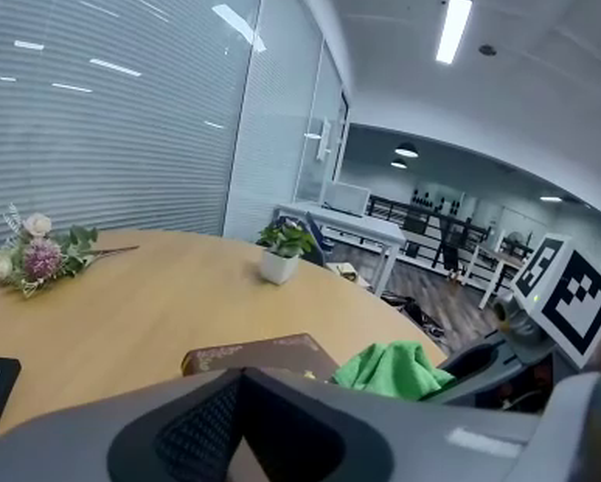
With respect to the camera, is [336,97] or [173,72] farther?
[336,97]

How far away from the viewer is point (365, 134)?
4.54 metres

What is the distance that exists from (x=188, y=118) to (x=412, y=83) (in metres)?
4.14

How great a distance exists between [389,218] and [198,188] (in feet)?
14.15

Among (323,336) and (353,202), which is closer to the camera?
(323,336)

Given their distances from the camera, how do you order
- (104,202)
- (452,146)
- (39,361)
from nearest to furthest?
(39,361)
(104,202)
(452,146)

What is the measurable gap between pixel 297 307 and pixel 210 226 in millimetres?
874

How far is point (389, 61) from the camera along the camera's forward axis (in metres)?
3.46

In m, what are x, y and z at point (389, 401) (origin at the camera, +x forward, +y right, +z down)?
(0.069, 0.032, 0.052)

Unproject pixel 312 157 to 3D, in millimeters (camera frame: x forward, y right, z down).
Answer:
(2577, 155, -917)

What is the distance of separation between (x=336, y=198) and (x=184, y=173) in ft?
5.07

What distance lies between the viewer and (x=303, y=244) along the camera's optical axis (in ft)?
1.68

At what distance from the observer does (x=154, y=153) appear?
2.336 feet

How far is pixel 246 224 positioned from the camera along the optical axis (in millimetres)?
1527

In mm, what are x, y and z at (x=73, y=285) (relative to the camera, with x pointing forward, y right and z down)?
(281, -385, 73)

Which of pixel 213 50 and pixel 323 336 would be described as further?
pixel 213 50

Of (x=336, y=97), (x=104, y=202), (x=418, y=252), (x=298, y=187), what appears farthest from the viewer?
(x=418, y=252)

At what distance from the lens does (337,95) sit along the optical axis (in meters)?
2.97

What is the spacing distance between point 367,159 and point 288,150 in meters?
3.32

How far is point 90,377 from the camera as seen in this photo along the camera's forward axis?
0.521ft

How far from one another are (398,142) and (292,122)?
3459 millimetres

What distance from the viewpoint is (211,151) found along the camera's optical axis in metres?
1.01

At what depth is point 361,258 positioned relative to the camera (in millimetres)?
3843
